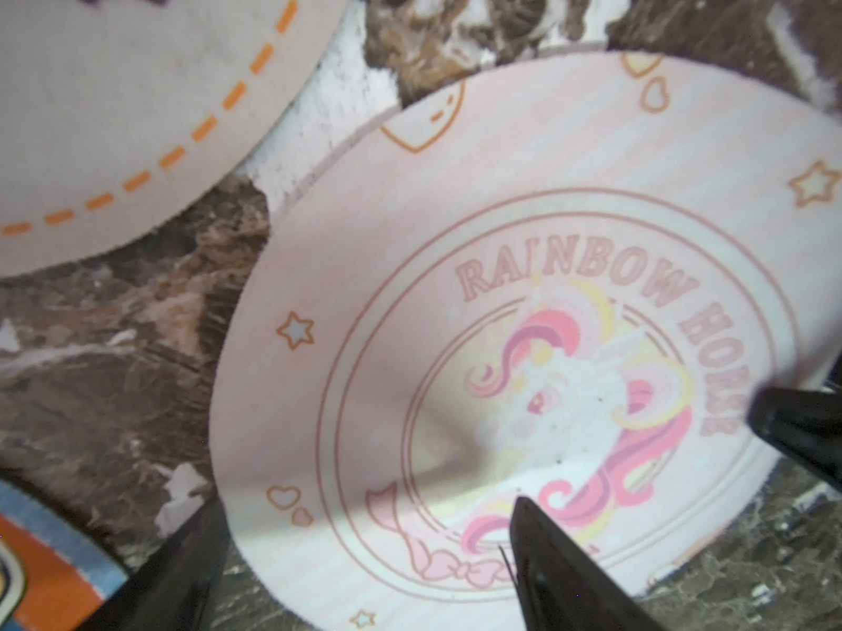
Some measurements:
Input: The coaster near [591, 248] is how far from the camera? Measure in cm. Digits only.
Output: 8.5
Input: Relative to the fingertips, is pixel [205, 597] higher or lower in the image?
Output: lower
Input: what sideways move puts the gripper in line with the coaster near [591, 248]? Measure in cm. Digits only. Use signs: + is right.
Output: 5.3
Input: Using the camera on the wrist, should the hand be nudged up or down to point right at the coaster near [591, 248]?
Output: up
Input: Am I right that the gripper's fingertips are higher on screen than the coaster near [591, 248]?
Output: no
